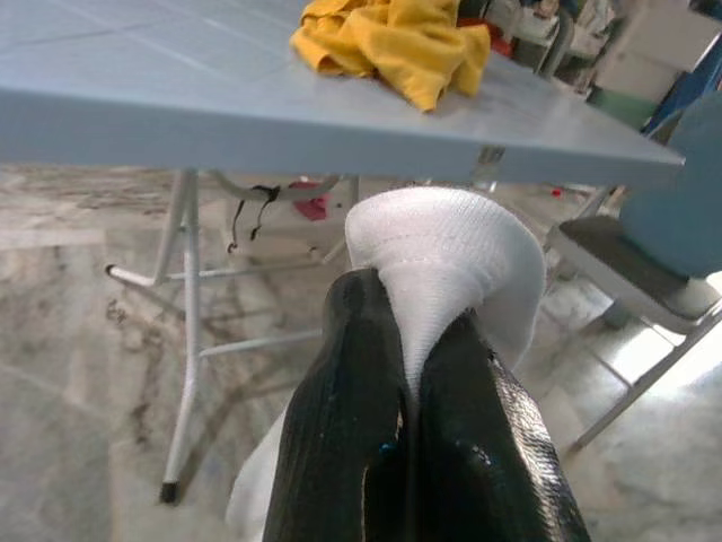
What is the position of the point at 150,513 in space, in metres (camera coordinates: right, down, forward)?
(-0.364, 0.414, 0.781)

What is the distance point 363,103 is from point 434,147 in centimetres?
6.5

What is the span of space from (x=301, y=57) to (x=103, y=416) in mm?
792

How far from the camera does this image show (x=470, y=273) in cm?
7.5

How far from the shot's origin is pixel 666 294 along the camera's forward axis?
986mm

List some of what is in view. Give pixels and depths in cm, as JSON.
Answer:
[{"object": "white cloth", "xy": [434, 254], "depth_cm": 7.6}]

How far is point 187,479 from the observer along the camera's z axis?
2.719 feet

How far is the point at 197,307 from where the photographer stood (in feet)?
2.688

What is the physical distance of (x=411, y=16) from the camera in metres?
0.394

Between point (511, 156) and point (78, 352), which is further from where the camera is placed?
point (78, 352)

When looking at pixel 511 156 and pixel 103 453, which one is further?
pixel 103 453

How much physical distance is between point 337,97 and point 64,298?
3.189 ft

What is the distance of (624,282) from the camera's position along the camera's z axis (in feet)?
3.250

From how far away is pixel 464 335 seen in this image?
2.62 inches

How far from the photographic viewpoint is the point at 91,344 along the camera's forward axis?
0.969 metres

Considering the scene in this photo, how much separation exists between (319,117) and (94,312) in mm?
945

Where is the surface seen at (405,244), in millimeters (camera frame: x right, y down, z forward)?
(7, -5, 80)

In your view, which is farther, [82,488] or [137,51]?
[82,488]
